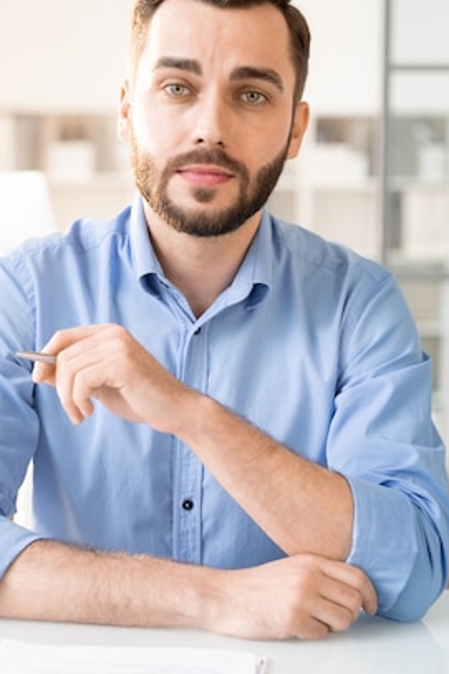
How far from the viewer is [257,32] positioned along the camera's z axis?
1.61 metres

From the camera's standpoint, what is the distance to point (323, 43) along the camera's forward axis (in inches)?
268

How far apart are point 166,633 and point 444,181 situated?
4.94 m

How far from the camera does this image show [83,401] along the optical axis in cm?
131

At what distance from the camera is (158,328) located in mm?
1622

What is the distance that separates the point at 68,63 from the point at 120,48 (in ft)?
0.98

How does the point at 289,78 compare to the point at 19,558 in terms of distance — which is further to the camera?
the point at 289,78

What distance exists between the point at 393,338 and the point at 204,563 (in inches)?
15.0

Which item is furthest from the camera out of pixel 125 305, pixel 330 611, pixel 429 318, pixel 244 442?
pixel 429 318

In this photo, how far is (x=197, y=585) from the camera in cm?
118

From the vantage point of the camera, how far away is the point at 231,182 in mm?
1594

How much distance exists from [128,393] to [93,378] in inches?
1.9

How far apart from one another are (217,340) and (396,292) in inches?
10.1

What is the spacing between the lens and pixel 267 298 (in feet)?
5.40

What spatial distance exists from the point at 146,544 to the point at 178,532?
0.04 metres

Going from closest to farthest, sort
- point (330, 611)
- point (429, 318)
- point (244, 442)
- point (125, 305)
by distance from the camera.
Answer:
point (330, 611), point (244, 442), point (125, 305), point (429, 318)

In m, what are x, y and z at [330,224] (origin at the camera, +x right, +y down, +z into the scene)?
(0.62, -0.66, 7.24)

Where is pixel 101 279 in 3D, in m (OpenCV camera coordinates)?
(-0.16, -0.08, 1.64)

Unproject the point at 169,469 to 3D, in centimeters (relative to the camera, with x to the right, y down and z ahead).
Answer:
(-7, 17, 157)

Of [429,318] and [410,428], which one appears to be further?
[429,318]

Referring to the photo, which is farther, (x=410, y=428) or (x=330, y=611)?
(x=410, y=428)

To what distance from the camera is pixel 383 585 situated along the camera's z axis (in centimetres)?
124

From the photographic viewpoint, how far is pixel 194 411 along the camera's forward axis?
1.36 m
